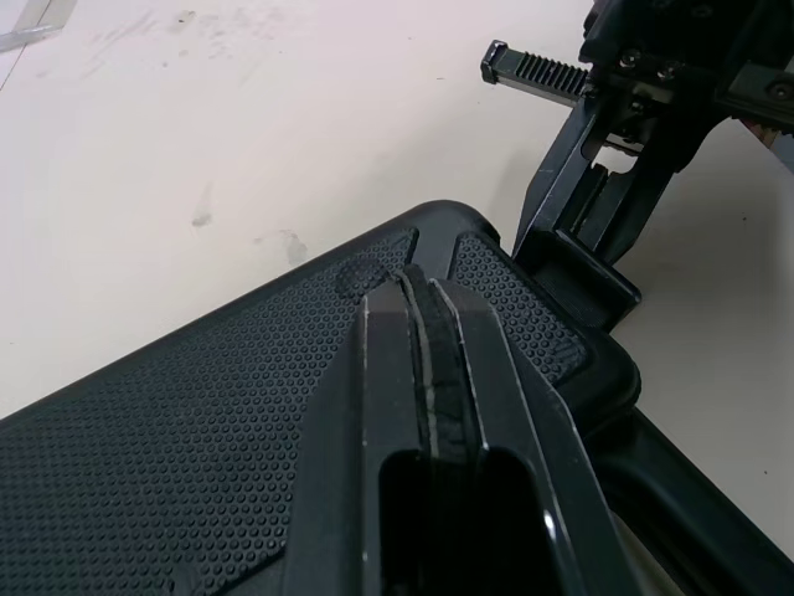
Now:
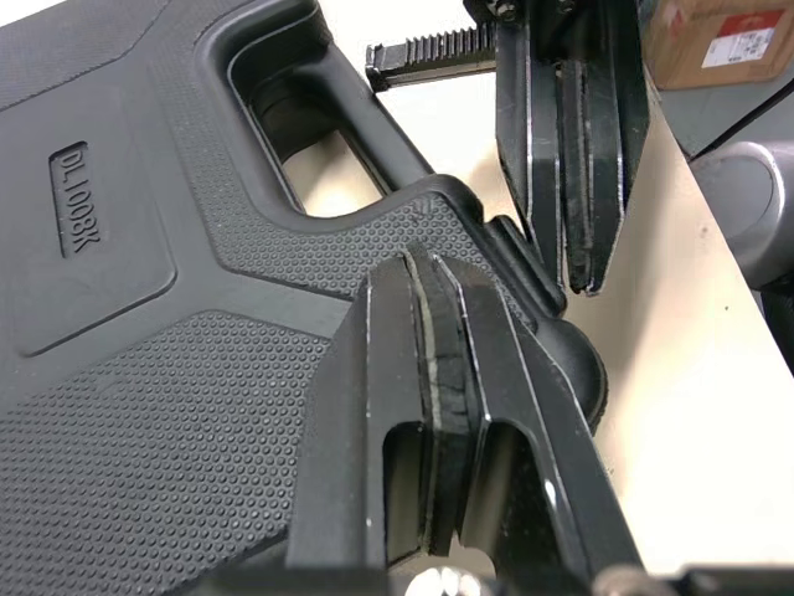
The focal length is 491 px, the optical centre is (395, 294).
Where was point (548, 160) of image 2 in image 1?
moved
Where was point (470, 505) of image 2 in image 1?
on the gripper
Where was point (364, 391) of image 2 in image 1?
on the gripper
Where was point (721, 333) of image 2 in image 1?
out of view
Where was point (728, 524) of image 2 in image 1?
out of view
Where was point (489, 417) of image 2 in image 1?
on the gripper
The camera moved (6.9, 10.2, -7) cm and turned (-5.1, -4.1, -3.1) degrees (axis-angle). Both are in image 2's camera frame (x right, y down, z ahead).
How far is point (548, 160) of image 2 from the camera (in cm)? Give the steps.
Same point in image 1: it moved, so can't triangulate
Estimated depth: about 11.8 cm
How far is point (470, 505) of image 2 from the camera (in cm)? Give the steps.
Same point in image 1: it moves with the camera, so can't triangulate
Estimated depth: about 6.4 cm
